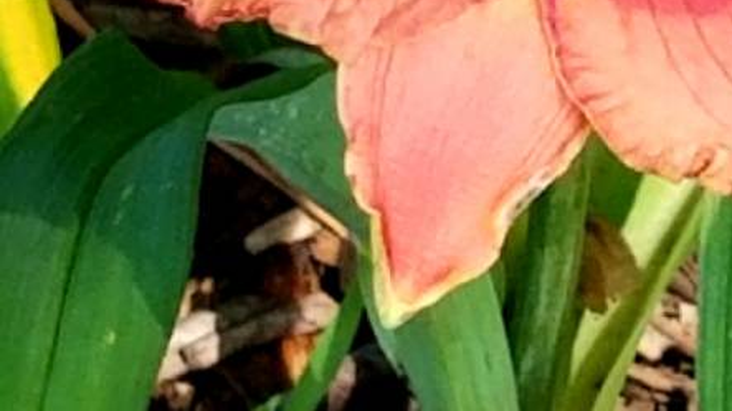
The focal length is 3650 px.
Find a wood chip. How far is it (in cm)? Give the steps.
Location: (240, 329)
Edges: (164, 355), (334, 301)
Apparent size = √((334 - 164)² + (355 - 301)²) = 178 px
Real size ≈ 2.7 cm
Distance = focal length × real size / apparent size = 3650 × 2.7 / 178 = 55.4 cm
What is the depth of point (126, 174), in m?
0.47
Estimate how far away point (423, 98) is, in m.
0.41
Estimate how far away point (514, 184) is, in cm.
41.4
